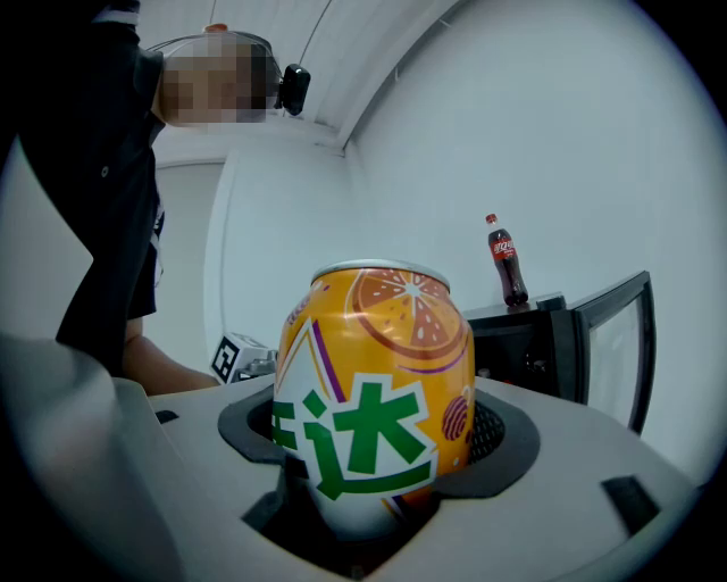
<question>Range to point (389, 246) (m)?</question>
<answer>Seen from the camera, point (389, 246) lies at a depth of 1.057 meters.</answer>
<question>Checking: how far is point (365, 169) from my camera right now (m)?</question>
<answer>The distance from the camera to point (365, 169) is 1.225 meters.</answer>
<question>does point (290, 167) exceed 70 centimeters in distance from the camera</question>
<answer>yes</answer>
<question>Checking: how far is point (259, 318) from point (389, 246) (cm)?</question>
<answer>The vector from point (259, 318) to point (389, 246) has a length of 86.0 centimeters.</answer>
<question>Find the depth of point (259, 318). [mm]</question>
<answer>The distance between the lens and point (259, 318) is 813 millimeters.</answer>
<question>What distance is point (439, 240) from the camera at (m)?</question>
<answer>Seen from the camera, point (439, 240) lies at a depth of 0.768 meters.</answer>
